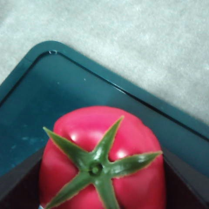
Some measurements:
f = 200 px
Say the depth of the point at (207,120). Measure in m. ~0.172 m
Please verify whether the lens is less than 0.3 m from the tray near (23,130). Yep
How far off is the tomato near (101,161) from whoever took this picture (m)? ~0.093 m
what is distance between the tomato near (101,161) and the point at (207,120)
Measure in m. ~0.120 m
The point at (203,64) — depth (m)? ~0.188 m
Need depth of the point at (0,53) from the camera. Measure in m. ~0.203 m
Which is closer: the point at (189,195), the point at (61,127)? The point at (189,195)
